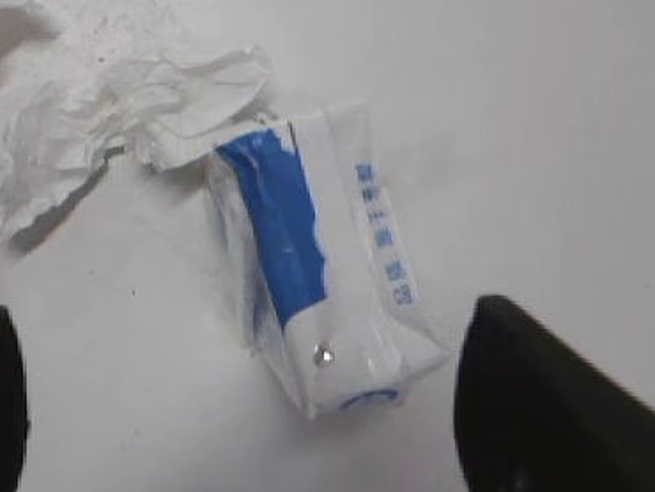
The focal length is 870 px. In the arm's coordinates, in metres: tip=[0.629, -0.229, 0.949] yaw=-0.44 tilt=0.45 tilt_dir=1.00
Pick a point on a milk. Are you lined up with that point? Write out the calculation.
Milk: at (315, 262)
Going straight down, the gripper lands at: (207, 282)
Error right in the image: about 0.020 m
Error up in the image: about 0.012 m
Image right, in the arm's axes = (cos(yaw), sin(yaw)) = (cos(-0.44), sin(-0.44)) = (0.905, -0.426)
Image up, in the arm's axes = (-sin(yaw), cos(yaw)) = (0.426, 0.905)
Move = error right * image right + error up * image up = 0.020 * (0.905, -0.426) + 0.012 * (0.426, 0.905) = (0.023, 0.002) m
Target = tip + move = (0.629, -0.229) + (0.023, 0.002) = (0.652, -0.227) m
Distance to move = sqrt(0.023^2 + 0.002^2) = 0.023 m
Lined up (within 0.02 m)? 0.023 >= 0.02, so no
